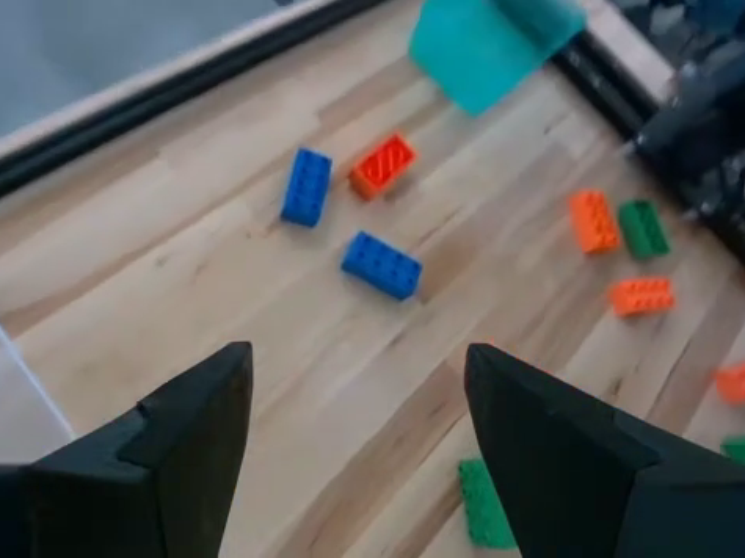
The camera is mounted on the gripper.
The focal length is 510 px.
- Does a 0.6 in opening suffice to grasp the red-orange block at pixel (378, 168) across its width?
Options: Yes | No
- No
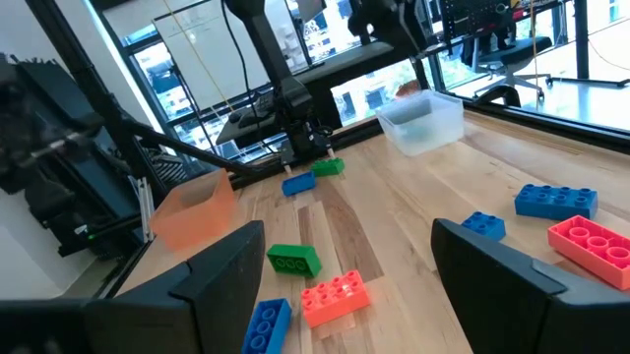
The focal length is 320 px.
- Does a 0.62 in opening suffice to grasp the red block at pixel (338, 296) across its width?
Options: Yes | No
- No
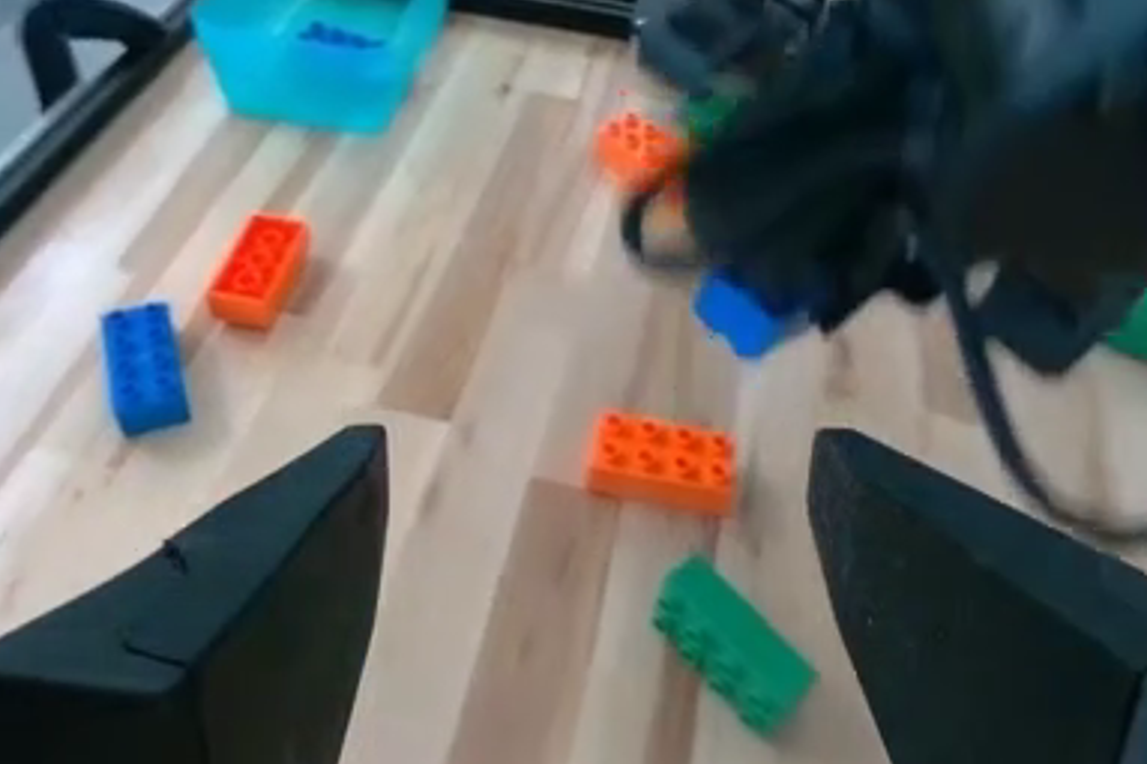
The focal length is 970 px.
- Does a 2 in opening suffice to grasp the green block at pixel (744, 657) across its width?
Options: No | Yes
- Yes
